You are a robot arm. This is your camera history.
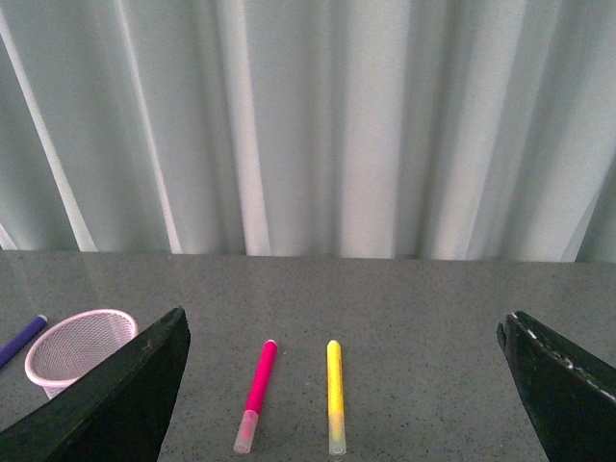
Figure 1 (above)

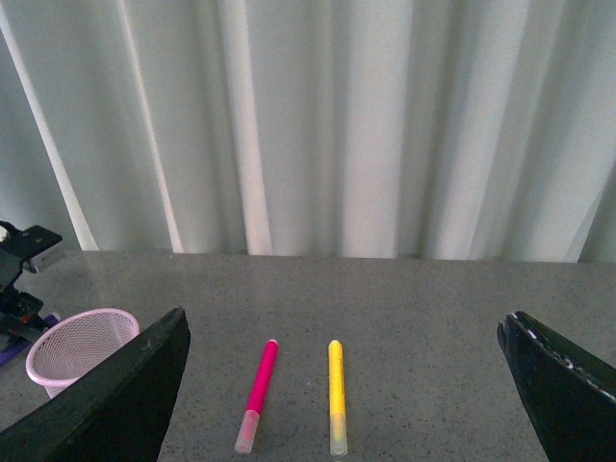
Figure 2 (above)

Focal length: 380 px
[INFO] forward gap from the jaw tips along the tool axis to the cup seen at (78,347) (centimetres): 17.1
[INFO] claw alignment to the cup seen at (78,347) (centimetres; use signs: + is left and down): (21.7, 19.1)
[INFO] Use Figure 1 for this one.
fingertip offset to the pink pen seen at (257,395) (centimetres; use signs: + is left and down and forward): (6.1, 27.1, 18.4)
